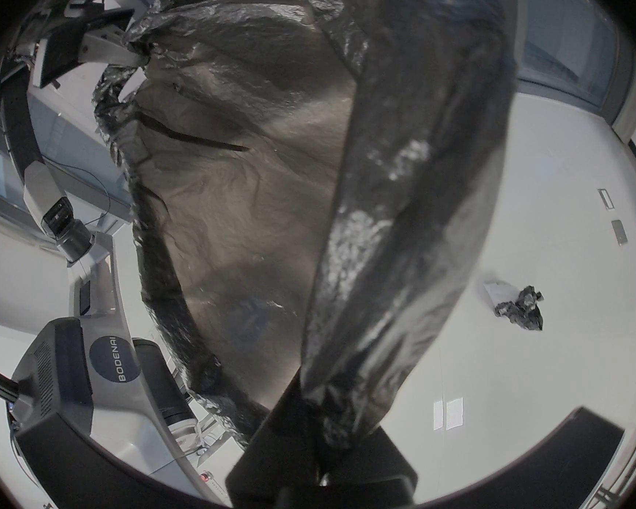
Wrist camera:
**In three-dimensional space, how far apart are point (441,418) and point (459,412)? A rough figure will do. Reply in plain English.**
The distance from point (441,418) to point (459,412) is 2 inches.

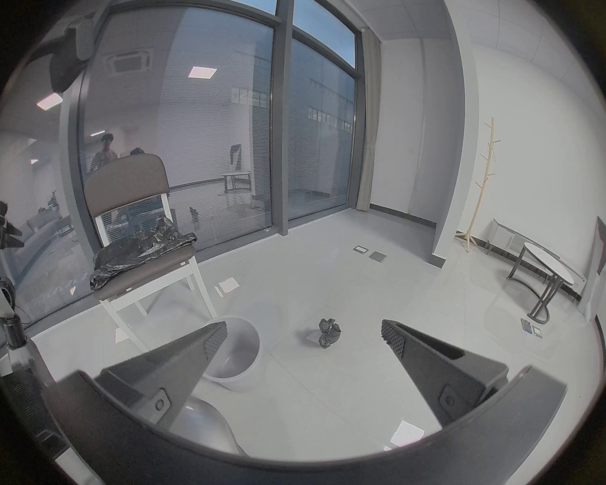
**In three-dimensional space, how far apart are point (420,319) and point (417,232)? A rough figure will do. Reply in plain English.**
The distance from point (420,319) to point (417,232) is 59 inches.

